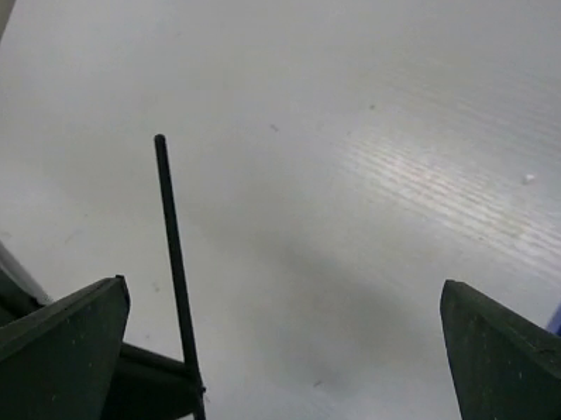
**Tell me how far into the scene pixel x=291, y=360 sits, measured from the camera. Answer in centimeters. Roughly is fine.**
36 centimeters

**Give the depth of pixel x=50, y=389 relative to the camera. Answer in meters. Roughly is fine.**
0.11 meters

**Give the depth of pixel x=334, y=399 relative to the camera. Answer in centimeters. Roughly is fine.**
34 centimeters

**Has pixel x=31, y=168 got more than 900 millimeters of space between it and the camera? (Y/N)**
N

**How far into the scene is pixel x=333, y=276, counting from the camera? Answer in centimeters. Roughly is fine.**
35 centimeters

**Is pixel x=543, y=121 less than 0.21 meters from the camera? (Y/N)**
N

